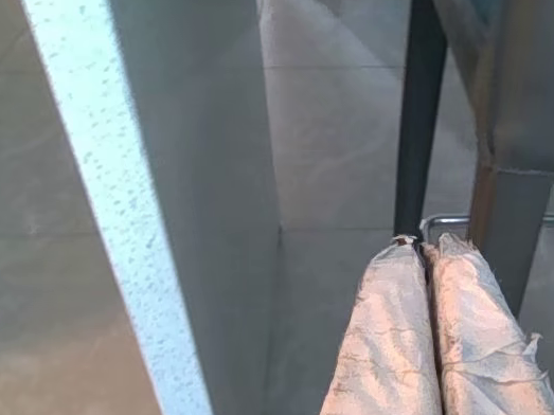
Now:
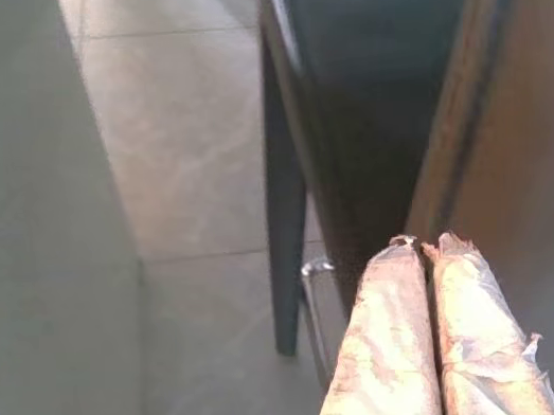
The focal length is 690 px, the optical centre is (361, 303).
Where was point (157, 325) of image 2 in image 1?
[290, 276]
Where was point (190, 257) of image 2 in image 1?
[323, 230]
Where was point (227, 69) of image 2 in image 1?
[368, 96]
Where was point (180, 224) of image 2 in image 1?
[317, 206]
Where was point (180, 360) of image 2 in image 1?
[306, 303]
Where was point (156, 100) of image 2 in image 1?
[306, 115]
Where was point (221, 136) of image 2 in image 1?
[359, 144]
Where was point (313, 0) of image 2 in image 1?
out of view
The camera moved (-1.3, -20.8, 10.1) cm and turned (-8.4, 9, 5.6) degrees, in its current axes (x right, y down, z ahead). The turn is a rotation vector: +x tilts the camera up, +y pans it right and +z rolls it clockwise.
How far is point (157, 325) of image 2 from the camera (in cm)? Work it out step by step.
Same point in image 1: (290, 276)
Lens distortion: small
Without the rotation = (290, 276) rotated by (8.4, -9, -5.6) degrees = (168, 184)
Shift in y = 184 - 325 = -141 px
Pixels from centre = 184 - 303 = -119 px
Depth = (focal length * move down - pixels from centre * move ahead) / shift = (690 * (-20.8) - (-119) * 10.1) / (-141) = (-14352 - (-1201.9)) / (-141) = -13150.1 / (-141) = 93.3 cm
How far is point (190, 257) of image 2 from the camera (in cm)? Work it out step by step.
Same point in image 1: (323, 230)
Lens distortion: small
Without the rotation = (323, 230) rotated by (8.4, -9, -5.6) degrees = (197, 132)
Shift in y = 132 - 257 = -125 px
Pixels from centre = 132 - 303 = -171 px
Depth = (focal length * move down - pixels from centre * move ahead) / shift = (690 * (-20.8) - (-171) * 10.1) / (-125) = (-14352 - (-1727.1)) / (-125) = -12624.9 / (-125) = 101.0 cm
